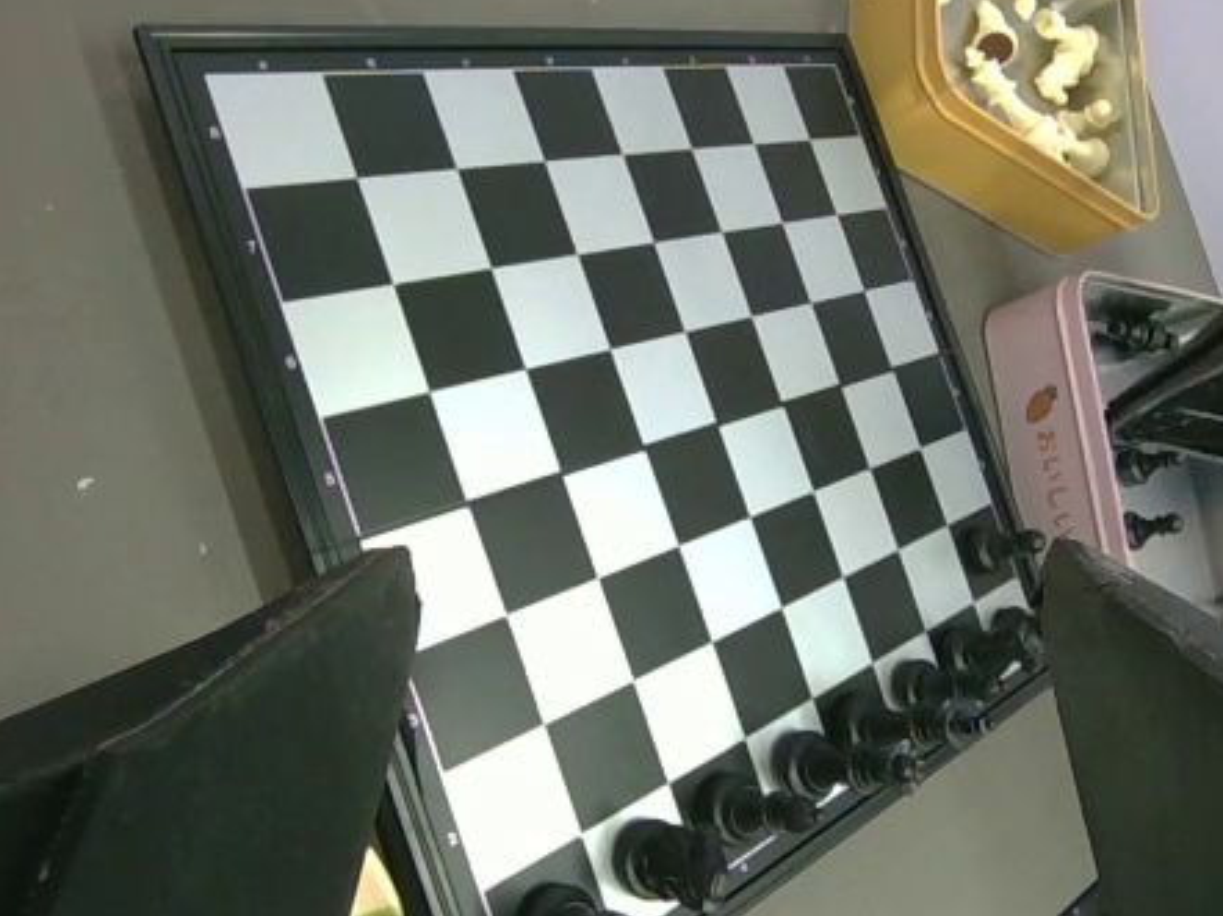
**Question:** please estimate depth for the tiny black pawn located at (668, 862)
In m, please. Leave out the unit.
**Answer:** 0.324

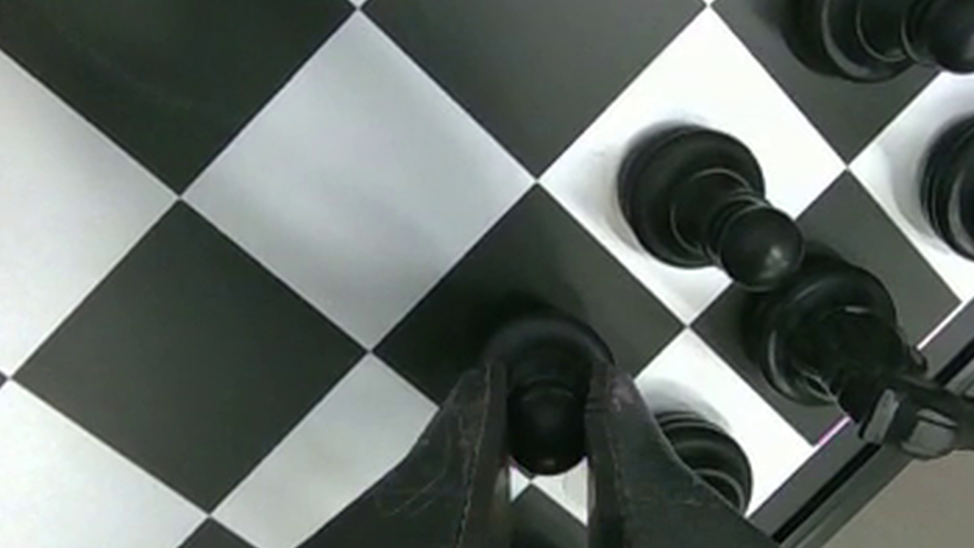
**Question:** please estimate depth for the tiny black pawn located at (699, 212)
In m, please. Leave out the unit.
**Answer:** 0.152

